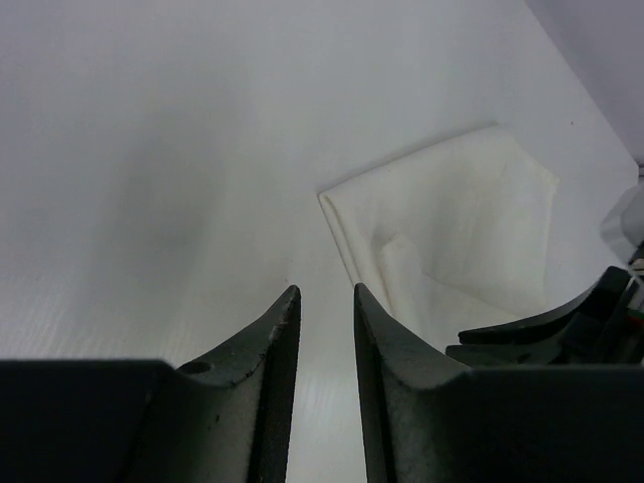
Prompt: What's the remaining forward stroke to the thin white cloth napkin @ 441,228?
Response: ~14.2 cm.

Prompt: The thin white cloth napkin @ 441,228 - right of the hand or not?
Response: Yes.

